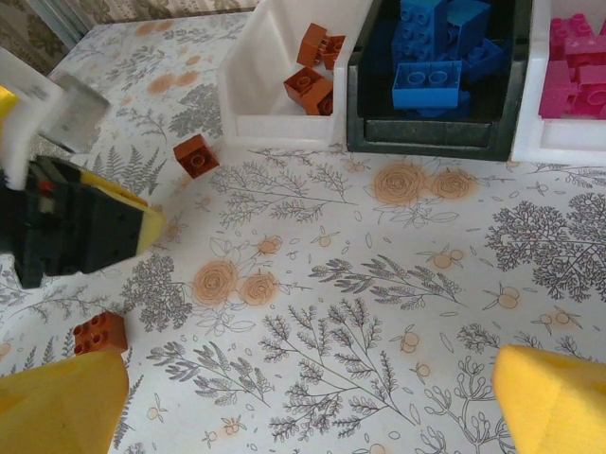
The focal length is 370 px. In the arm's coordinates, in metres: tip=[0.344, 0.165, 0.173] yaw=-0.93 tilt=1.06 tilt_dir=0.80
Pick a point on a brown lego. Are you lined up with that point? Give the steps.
Brown lego: pixel (101, 333)
Where the gripper would land if lowered straight down: (383, 430)
Error right in the picture: about -0.205 m
Error up in the picture: about 0.072 m
Picture right, in the arm's axes = (cos(yaw), sin(yaw)) = (cos(-0.93), sin(-0.93)) = (0.598, -0.802)
Picture up, in the arm's axes = (-sin(yaw), cos(yaw)) = (0.802, 0.598)
Move = error right * picture right + error up * picture up = -0.205 * (0.598, -0.802) + 0.072 * (0.802, 0.598) = (-0.065, 0.207) m
New position = tip + move = (0.344, 0.165) + (-0.065, 0.207) = (0.279, 0.372) m
Distance to move = sqrt((-0.065)^2 + 0.207^2) = 0.217 m
Lined up (within 0.02 m)? 0.217 >= 0.02, so no
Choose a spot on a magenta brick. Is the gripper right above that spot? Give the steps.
Magenta brick: pixel (559, 89)
Where the gripper would land if lowered straight down: (383, 430)
Error right in the picture: about 0.161 m
Error up in the picture: about 0.209 m
Picture right, in the arm's axes = (cos(yaw), sin(yaw)) = (cos(-0.93), sin(-0.93)) = (0.598, -0.802)
Picture up, in the arm's axes = (-sin(yaw), cos(yaw)) = (0.802, 0.598)
Move = error right * picture right + error up * picture up = 0.161 * (0.598, -0.802) + 0.209 * (0.802, 0.598) = (0.264, -0.004) m
New position = tip + move = (0.344, 0.165) + (0.264, -0.004) = (0.608, 0.161) m
Distance to move = sqrt(0.264^2 + (-0.004)^2) = 0.264 m
Lined up (within 0.02 m)? 0.264 >= 0.02, so no
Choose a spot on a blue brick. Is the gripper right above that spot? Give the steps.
Blue brick: pixel (423, 85)
Where the gripper would land if lowered straight down: (383, 430)
Error right in the picture: about 0.067 m
Error up in the picture: about 0.222 m
Picture right, in the arm's axes = (cos(yaw), sin(yaw)) = (cos(-0.93), sin(-0.93)) = (0.598, -0.802)
Picture up, in the arm's axes = (-sin(yaw), cos(yaw)) = (0.802, 0.598)
Move = error right * picture right + error up * picture up = 0.067 * (0.598, -0.802) + 0.222 * (0.802, 0.598) = (0.218, 0.079) m
New position = tip + move = (0.344, 0.165) + (0.218, 0.079) = (0.562, 0.244) m
Distance to move = sqrt(0.218^2 + 0.079^2) = 0.232 m
Lined up (within 0.02 m)? 0.232 >= 0.02, so no
